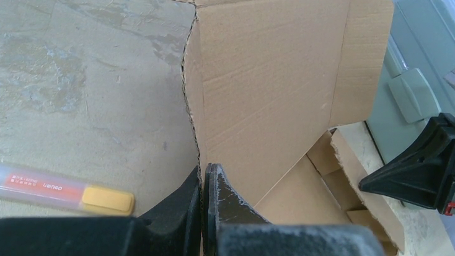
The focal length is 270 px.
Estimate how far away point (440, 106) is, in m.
0.462
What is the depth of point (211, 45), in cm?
14.5
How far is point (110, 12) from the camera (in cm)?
33.1
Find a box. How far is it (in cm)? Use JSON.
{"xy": [287, 41], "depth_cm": 21.4}
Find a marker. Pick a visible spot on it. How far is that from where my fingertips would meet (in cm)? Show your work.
Where the fingertips would meet: pixel (209, 168), depth ~ 14.8 cm
Marker: pixel (5, 181), depth ~ 20.3 cm
Ahead = object depth - fingertip depth = 20.3 - 14.8 = 5.5 cm
Right of the fingertips ~ -16.1 cm
Down from the fingertips ~ 2.0 cm
Straight-line distance = sqrt(ahead**2 + right**2 + down**2) = sqrt(5.5**2 + (-16.1)**2 + 2.0**2) = 17.1 cm
